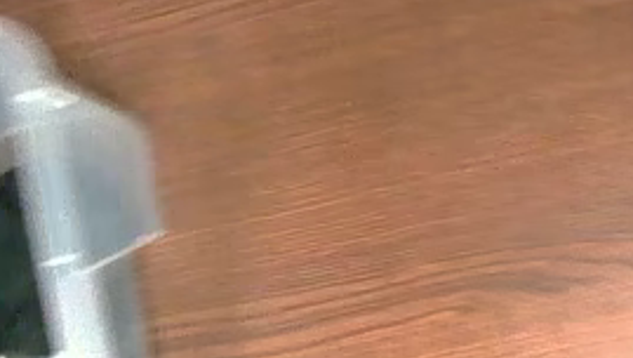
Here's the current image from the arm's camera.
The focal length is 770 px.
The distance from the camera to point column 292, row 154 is 39.2 centimetres.
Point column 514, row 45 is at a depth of 37.2 centimetres.
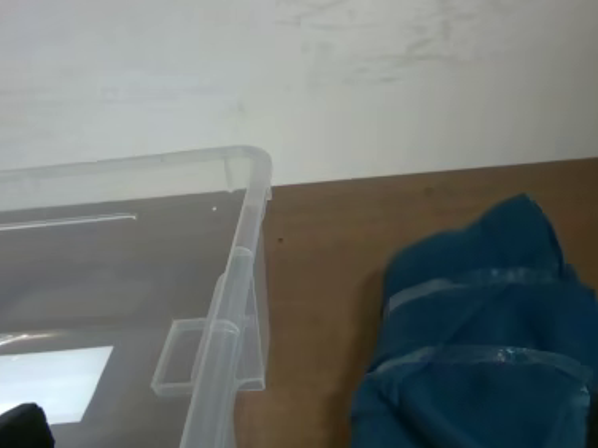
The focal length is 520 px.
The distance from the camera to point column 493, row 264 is 31.7 centimetres.
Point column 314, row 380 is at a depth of 33.6 centimetres.
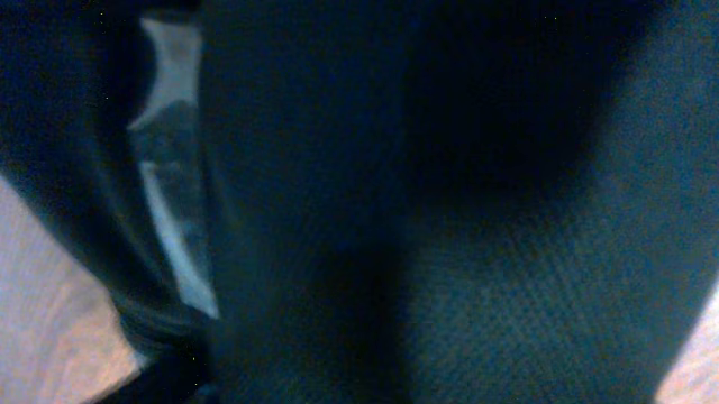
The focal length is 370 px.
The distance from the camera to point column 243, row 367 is 7.0 centimetres.
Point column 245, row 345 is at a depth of 7.1 centimetres.
